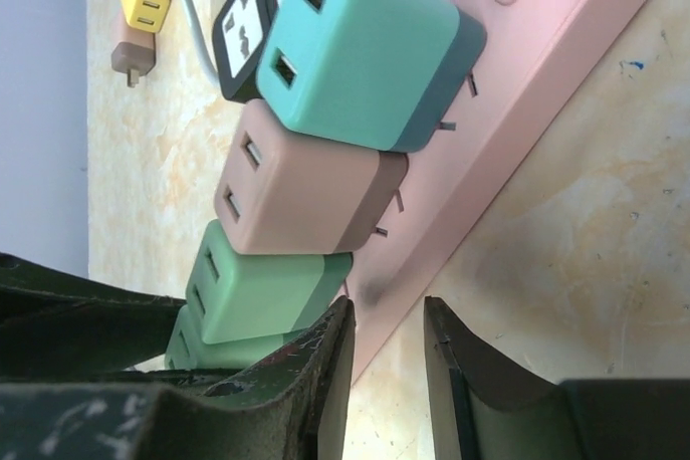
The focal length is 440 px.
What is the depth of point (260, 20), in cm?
19.5
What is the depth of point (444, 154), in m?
0.128
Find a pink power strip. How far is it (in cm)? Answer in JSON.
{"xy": [551, 35], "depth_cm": 10.4}
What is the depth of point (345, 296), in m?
0.150
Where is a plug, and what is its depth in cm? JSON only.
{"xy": [354, 94], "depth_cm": 10.4}
